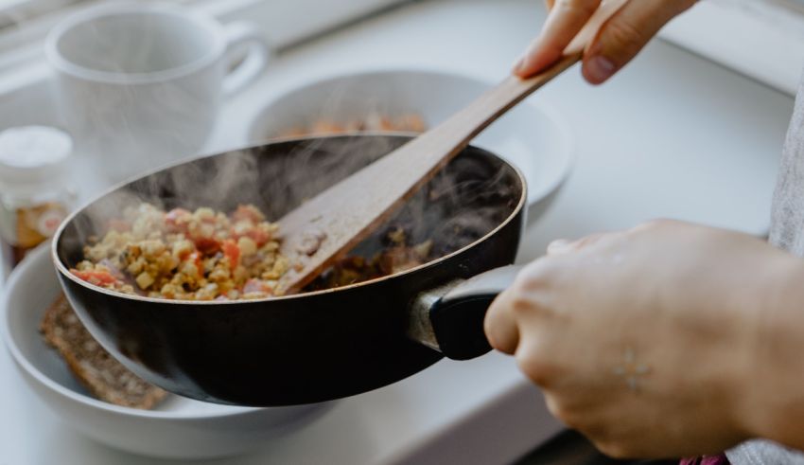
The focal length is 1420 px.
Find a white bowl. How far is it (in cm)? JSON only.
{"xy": [431, 104], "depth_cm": 101.2}
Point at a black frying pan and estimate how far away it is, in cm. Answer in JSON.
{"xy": [325, 317], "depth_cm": 65.3}
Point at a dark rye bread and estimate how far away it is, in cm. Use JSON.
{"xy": [95, 361], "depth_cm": 79.0}
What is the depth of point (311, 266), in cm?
75.5
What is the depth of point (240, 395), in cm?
68.0
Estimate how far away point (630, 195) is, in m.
0.959
